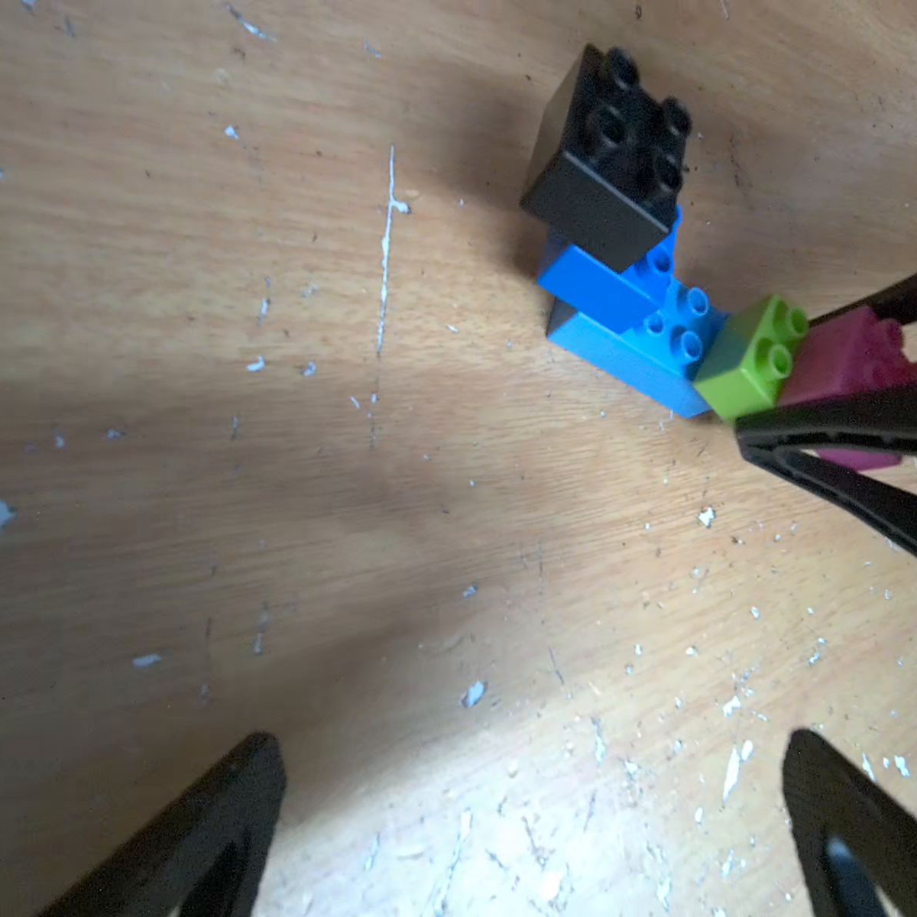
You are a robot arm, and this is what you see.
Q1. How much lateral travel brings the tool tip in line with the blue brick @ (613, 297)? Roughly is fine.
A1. Right by 1 in

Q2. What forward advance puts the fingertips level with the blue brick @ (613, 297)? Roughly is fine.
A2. 3 in

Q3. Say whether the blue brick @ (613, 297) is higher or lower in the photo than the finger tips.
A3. Higher

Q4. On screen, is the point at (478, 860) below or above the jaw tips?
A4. Below

